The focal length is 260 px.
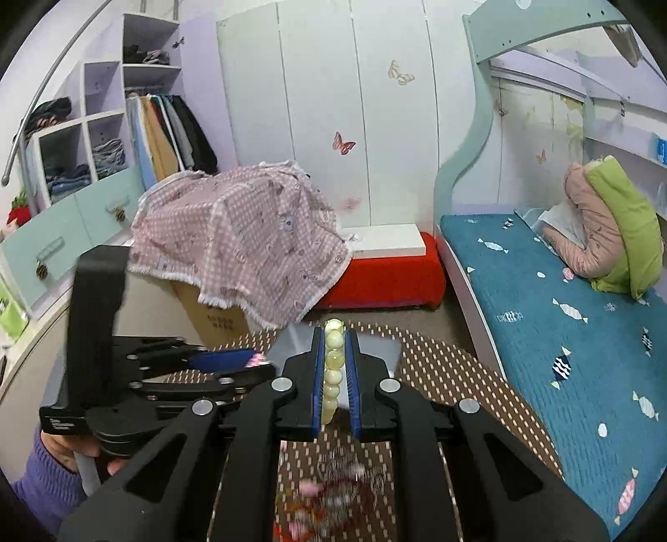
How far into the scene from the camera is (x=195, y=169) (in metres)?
1.13

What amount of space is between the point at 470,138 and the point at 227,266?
1.33 meters

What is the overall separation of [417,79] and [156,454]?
1503 millimetres

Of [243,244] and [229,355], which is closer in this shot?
[229,355]

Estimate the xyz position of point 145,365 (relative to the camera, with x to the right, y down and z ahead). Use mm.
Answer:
(-136, 68, 141)

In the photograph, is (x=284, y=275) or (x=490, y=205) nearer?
(x=284, y=275)

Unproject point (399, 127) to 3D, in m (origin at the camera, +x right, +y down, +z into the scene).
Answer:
(0.351, -0.761, 1.176)

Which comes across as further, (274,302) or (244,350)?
(274,302)

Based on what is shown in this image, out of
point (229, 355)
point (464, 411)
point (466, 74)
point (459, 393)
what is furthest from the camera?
point (466, 74)

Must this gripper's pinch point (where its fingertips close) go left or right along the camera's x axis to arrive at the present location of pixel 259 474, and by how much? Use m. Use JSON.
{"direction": "left", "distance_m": 0.017}

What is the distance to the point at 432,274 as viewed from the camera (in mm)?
1224

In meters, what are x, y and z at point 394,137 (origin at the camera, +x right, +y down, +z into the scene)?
(0.327, -0.715, 1.210)

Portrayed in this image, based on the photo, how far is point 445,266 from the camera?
122.9 centimetres

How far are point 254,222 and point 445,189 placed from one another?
3.414 ft

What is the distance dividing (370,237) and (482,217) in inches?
27.02

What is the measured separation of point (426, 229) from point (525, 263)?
672mm

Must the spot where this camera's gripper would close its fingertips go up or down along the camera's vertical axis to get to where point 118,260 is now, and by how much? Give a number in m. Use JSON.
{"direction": "up", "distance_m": 0.041}

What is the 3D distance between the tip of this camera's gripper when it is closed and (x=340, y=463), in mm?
179

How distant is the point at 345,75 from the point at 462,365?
1.38 metres

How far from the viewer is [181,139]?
1011 millimetres

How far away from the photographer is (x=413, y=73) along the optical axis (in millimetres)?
992

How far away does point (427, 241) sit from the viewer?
1.37 m

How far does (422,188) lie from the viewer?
133.9cm

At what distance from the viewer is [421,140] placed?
1.19 metres

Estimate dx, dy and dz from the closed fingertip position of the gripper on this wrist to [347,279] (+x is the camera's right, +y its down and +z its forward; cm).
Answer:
(7.2, 0.0, 115.6)

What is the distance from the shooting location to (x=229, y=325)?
103.4 cm

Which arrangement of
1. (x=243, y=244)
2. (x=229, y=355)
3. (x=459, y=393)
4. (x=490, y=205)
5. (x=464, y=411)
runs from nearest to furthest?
(x=464, y=411) → (x=229, y=355) → (x=459, y=393) → (x=243, y=244) → (x=490, y=205)
